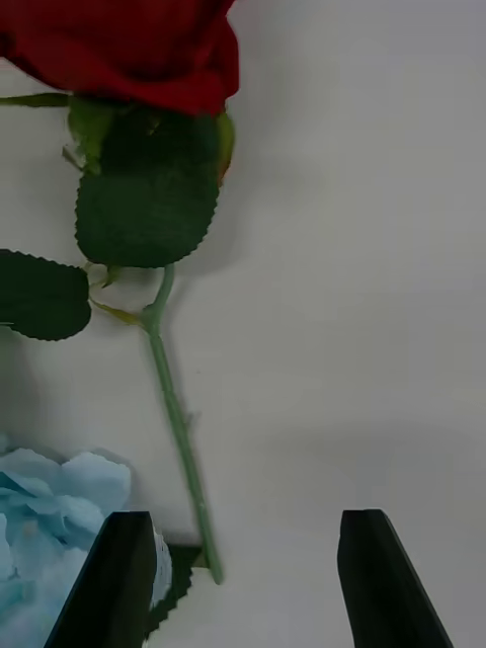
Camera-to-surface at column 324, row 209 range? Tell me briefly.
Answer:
Looks like 0.16m.
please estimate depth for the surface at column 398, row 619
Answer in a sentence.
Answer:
It's about 0.08m away.
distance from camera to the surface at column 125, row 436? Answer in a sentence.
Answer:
I'd say 0.20m.
